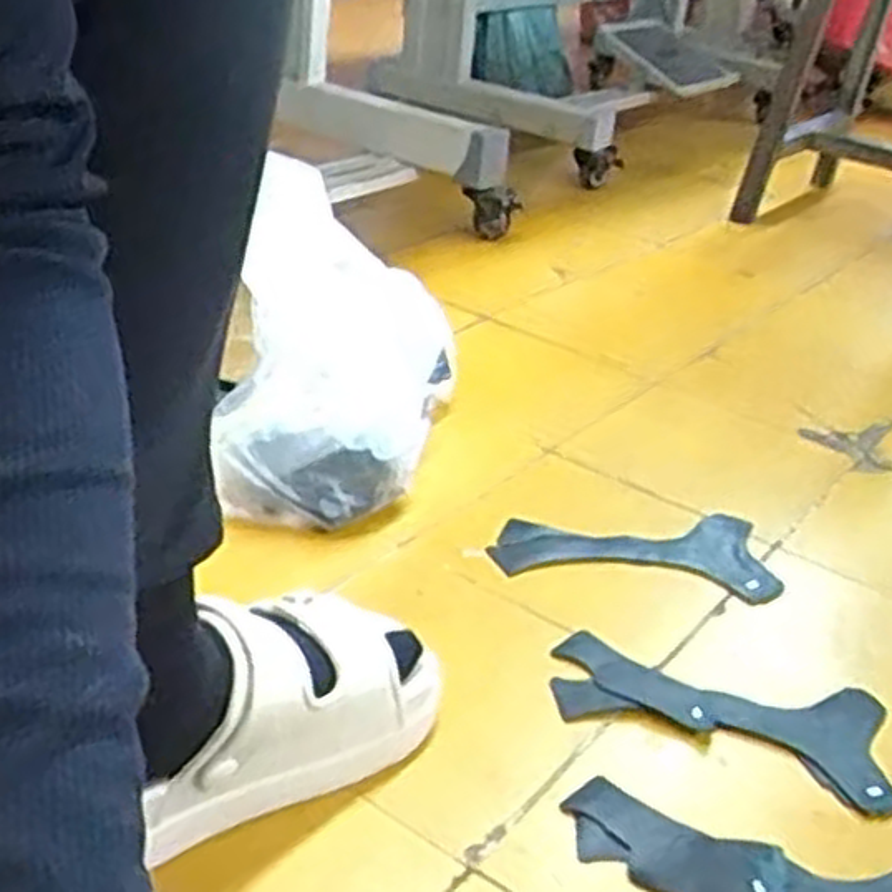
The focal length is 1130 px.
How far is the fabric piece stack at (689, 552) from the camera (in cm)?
82.2
